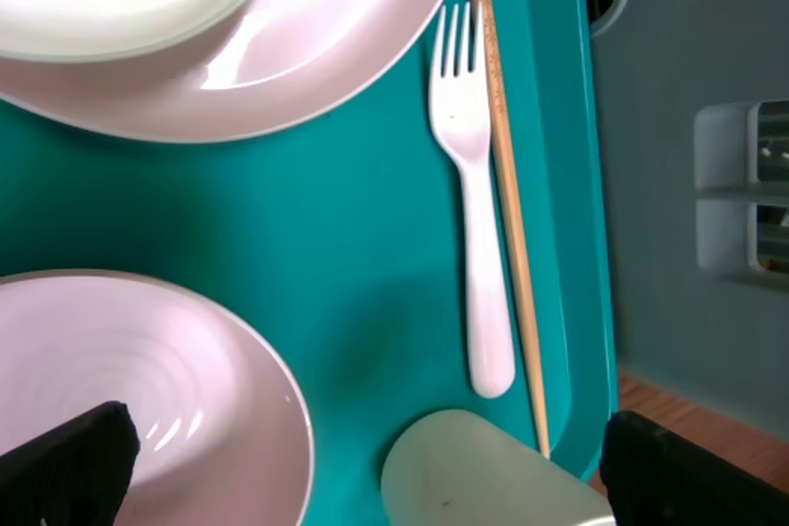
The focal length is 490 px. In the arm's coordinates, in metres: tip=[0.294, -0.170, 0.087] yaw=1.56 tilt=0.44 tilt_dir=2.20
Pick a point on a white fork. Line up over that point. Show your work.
White fork: pixel (457, 85)
Going straight down, the gripper lands at: (278, 298)
Error right in the picture ≈ 0.067 m
Error up in the picture ≈ 0.078 m
Picture right, in the arm's axes = (cos(yaw), sin(yaw)) = (cos(1.56), sin(1.56)) = (0.011, 1.000)
Picture up, in the arm's axes = (-sin(yaw), cos(yaw)) = (-1.000, 0.011)
Move = error right × picture right + error up × picture up = 0.067 × (0.011, 1.000) + 0.078 × (-1.000, 0.011) = (-0.077, 0.068) m
Target = tip + move = (0.294, -0.170) + (-0.077, 0.068) = (0.217, -0.102) m
Distance to move = √((-0.077)² + 0.068²) = 0.103 m
Lined up before moving (within 0.02 m)? 0.103 ≥ 0.02, so no
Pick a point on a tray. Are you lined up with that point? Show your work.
Tray: pixel (297, 221)
Going straight down, the gripper lands at: (278, 298)
Error right in the picture ≈ 0.007 m
Error up in the picture ≈ 0.028 m
Picture right, in the arm's axes = (cos(yaw), sin(yaw)) = (cos(1.56), sin(1.56)) = (0.011, 1.000)
Picture up, in the arm's axes = (-sin(yaw), cos(yaw)) = (-1.000, 0.011)
Move = error right × picture right + error up × picture up = 0.007 × (0.011, 1.000) + 0.028 × (-1.000, 0.011) = (-0.028, 0.007) m
Target = tip + move = (0.294, -0.170) + (-0.028, 0.007) = (0.266, -0.163) m
Distance to move = √((-0.028)² + 0.007²) = 0.029 m
Lined up (within 0.02 m)? 0.029 ≥ 0.02, so no
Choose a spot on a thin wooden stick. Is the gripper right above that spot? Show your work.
Thin wooden stick: pixel (538, 402)
Going straight down, the gripper lands at: (278, 298)
Error right in the picture ≈ 0.121 m
Error up in the picture ≈ -0.063 m
Picture right, in the arm's axes = (cos(yaw), sin(yaw)) = (cos(1.56), sin(1.56)) = (0.011, 1.000)
Picture up, in the arm's axes = (-sin(yaw), cos(yaw)) = (-1.000, 0.011)
Move = error right × picture right + error up × picture up = 0.121 × (0.011, 1.000) + (-0.063) × (-1.000, 0.011) = (0.064, 0.120) m
Target = tip + move = (0.294, -0.170) + (0.064, 0.120) = (0.358, -0.050) m
Distance to move = √(0.064² + 0.120²) = 0.136 m
Lined up (within 0.02 m)? 0.136 ≥ 0.02, so no
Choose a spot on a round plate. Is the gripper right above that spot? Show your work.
Round plate: pixel (280, 64)
Going straight down, the gripper lands at: (278, 298)
Error right in the picture ≈ 0.001 m
Error up in the picture ≈ 0.081 m
Picture right, in the arm's axes = (cos(yaw), sin(yaw)) = (cos(1.56), sin(1.56)) = (0.011, 1.000)
Picture up, in the arm's axes = (-sin(yaw), cos(yaw)) = (-1.000, 0.011)
Move = error right × picture right + error up × picture up = 0.001 × (0.011, 1.000) + 0.081 × (-1.000, 0.011) = (-0.081, 0.002) m
Target = tip + move = (0.294, -0.170) + (-0.081, 0.002) = (0.213, -0.168) m
Distance to move = √((-0.081)² + 0.002²) = 0.081 m
Lined up (within 0.02 m)? 0.081 ≥ 0.02, so no
